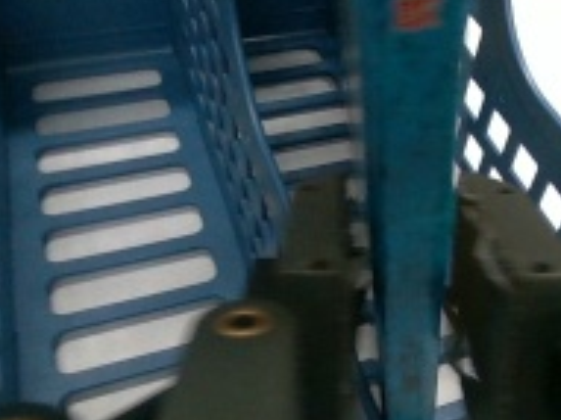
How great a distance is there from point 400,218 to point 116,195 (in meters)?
0.219

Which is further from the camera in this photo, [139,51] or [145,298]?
[139,51]

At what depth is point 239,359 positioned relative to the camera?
7.0 cm

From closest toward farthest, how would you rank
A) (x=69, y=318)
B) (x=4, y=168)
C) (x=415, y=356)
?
1. (x=415, y=356)
2. (x=69, y=318)
3. (x=4, y=168)

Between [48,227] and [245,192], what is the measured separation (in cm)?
8.8

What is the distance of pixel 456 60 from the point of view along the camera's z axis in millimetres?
60

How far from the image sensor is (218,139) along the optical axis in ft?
0.821

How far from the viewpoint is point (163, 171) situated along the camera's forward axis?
0.926ft

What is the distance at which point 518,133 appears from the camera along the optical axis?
0.194 meters

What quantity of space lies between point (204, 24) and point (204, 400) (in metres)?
0.184

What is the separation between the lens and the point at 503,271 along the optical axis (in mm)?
79

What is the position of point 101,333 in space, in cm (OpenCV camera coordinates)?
(-6.2, 4.3, 23.0)

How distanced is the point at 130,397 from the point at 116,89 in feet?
0.524

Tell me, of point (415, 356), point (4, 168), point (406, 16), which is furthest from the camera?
point (4, 168)

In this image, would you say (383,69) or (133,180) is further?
(133,180)

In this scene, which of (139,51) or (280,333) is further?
(139,51)

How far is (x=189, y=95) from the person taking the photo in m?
0.313

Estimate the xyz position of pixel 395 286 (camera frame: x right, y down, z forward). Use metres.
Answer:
(0.014, 0.009, 0.076)

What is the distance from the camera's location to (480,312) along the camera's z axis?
0.082m

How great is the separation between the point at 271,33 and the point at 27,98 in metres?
0.123

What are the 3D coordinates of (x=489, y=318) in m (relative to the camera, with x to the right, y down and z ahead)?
(0.027, 0.014, 0.079)

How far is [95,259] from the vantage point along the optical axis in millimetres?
249

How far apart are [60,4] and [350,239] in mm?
259
